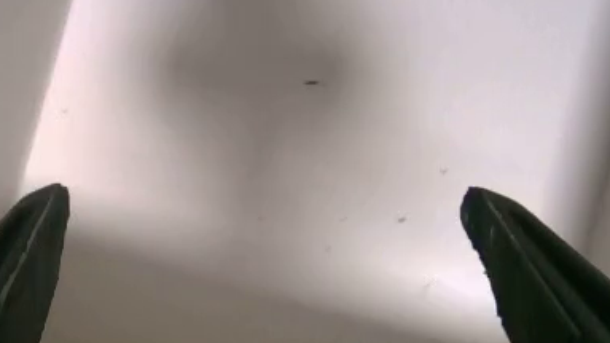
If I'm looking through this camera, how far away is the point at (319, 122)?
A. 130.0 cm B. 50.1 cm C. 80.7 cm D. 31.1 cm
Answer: D
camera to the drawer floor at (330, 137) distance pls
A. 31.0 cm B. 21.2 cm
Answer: A
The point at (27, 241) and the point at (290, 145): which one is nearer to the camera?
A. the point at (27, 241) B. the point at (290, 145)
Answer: A
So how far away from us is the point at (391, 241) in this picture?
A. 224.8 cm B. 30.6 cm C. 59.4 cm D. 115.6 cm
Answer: B
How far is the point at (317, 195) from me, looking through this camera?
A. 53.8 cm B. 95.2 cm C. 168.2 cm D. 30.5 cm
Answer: D
